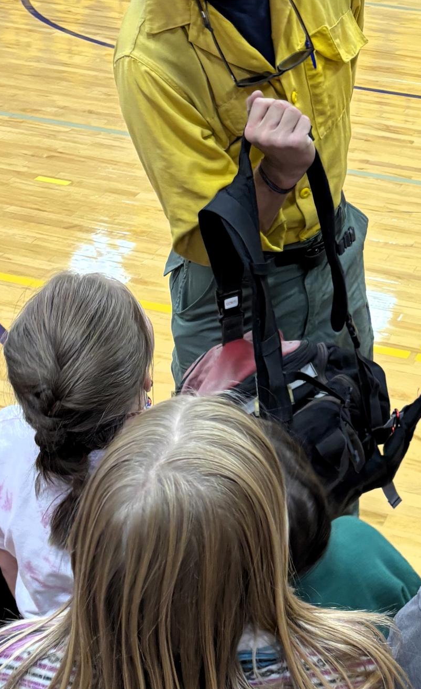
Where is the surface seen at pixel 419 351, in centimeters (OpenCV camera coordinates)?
(71, 2, 392)

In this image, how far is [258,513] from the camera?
123 cm

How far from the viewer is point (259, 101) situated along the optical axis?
175 cm

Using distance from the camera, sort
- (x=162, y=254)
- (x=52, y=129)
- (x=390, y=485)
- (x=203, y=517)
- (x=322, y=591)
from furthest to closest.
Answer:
(x=52, y=129), (x=162, y=254), (x=390, y=485), (x=322, y=591), (x=203, y=517)

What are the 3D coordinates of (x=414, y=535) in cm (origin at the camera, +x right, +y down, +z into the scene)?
(55, 51, 317)

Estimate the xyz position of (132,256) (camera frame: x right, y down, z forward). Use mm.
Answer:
(-300, -338, 4405)

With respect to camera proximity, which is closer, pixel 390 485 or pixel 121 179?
pixel 390 485

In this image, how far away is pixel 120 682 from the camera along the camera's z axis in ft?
4.13

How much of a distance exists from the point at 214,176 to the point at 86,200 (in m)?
2.90

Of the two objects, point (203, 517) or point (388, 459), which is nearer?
point (203, 517)

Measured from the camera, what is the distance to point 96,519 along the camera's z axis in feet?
4.02

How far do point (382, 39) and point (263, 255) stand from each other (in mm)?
5135

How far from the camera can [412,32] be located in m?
6.64

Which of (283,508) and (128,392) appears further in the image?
(128,392)

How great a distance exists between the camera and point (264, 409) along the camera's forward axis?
1669 mm

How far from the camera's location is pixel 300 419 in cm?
168

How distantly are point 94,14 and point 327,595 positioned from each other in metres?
5.89

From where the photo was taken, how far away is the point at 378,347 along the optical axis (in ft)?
12.8

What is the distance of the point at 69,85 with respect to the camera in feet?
19.7

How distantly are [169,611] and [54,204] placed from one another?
3.77m

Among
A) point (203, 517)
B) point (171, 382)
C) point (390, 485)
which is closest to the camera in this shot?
point (203, 517)

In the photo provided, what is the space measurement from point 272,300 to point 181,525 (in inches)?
35.1

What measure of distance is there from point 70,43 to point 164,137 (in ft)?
15.8
